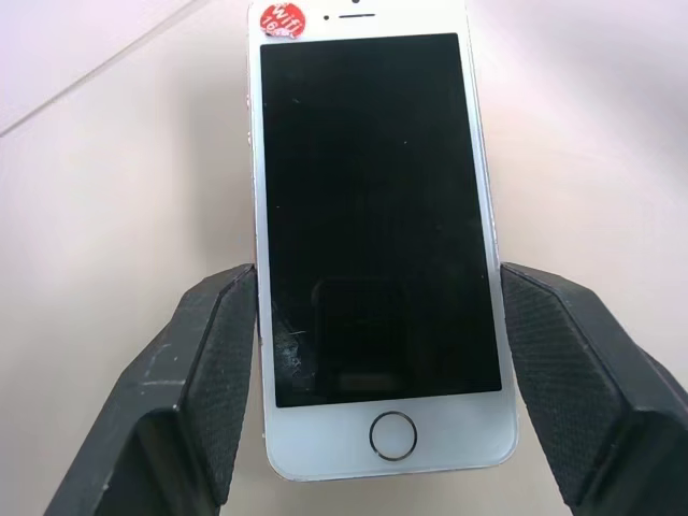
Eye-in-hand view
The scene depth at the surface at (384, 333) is 94 millimeters.
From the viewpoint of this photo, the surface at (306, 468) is 90 millimeters away.
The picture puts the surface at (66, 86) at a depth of 152 millimeters.
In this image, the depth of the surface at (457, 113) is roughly 107 millimeters.
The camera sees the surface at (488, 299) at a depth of 96 millimeters.
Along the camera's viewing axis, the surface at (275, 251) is 98 millimeters out.
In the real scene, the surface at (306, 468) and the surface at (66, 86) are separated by 156 millimeters, point to point.
